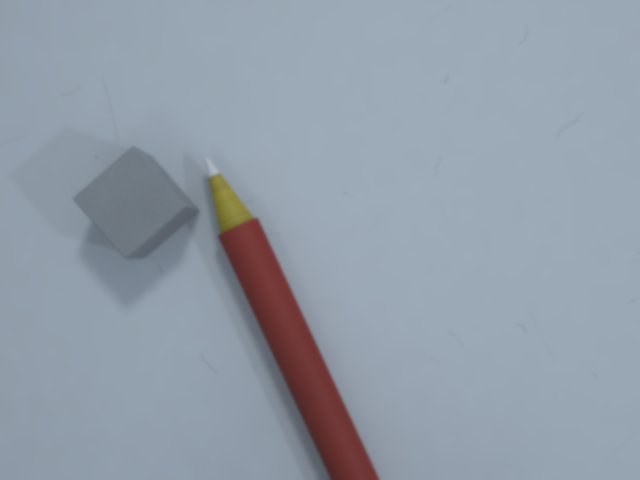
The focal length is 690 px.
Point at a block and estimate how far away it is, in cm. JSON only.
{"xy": [136, 204], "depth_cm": 19.9}
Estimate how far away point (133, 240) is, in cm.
19.9
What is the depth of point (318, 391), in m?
0.208
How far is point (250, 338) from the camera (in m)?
0.222
